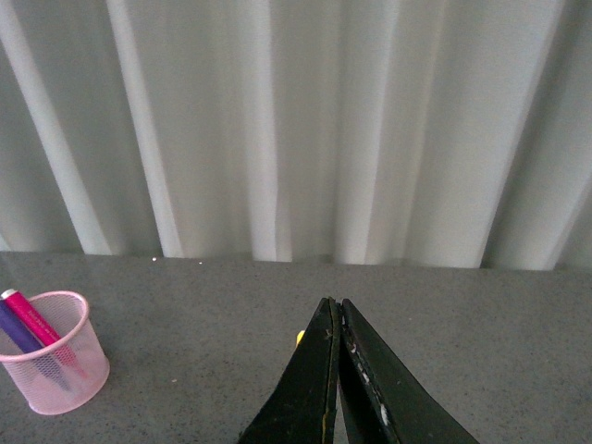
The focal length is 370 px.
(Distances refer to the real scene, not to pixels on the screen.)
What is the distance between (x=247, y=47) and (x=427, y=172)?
316 mm

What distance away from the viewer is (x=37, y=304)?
0.379 m

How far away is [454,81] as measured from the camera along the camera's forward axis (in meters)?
0.484

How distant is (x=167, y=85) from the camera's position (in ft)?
1.564

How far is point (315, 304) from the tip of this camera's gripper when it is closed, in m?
0.435

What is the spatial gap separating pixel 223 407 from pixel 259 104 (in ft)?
1.211

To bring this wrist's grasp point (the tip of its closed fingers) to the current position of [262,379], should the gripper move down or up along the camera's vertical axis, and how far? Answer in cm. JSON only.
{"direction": "down", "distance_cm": 15.2}

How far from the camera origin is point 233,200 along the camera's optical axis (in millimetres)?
619

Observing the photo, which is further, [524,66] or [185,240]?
[185,240]

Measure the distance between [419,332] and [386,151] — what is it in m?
0.249

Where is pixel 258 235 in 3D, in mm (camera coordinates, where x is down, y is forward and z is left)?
(15, 611, 63)

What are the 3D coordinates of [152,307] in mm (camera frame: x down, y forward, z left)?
(115, 521, 205)

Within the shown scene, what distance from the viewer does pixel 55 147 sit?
51.5 centimetres

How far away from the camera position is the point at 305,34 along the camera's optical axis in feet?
1.523

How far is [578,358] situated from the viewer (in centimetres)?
44.0

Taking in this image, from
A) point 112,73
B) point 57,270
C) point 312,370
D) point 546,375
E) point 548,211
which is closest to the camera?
point 312,370

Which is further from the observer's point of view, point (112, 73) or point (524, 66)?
point (112, 73)

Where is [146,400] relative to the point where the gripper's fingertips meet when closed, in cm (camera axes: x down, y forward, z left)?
(16.5, 29.5, 17.0)

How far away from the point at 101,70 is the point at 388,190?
0.440 m

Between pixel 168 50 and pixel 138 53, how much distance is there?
0.123ft

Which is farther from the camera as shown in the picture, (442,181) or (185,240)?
(185,240)

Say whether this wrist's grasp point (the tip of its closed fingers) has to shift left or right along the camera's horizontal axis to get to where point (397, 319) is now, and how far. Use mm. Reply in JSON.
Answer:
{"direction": "right", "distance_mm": 129}

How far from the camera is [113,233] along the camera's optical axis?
61.6cm

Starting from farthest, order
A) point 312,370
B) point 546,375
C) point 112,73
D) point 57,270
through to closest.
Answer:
point 57,270 > point 112,73 > point 546,375 > point 312,370

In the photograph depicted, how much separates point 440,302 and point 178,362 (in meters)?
0.364

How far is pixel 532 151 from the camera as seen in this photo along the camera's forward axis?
1.770 ft

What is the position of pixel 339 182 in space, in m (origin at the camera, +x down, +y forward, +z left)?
(-0.068, 0.574, -0.067)
